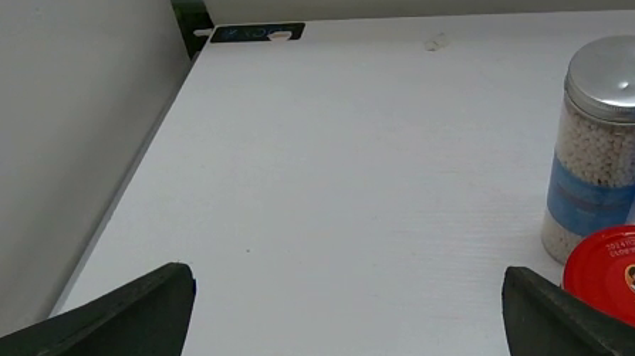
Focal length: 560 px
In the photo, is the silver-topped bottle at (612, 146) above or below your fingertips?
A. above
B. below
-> A
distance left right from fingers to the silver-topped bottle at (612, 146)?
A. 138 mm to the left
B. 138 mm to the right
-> B
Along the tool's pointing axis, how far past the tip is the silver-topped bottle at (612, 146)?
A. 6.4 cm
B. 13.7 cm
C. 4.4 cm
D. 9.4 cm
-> B
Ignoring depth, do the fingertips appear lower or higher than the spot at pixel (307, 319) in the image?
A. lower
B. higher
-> B
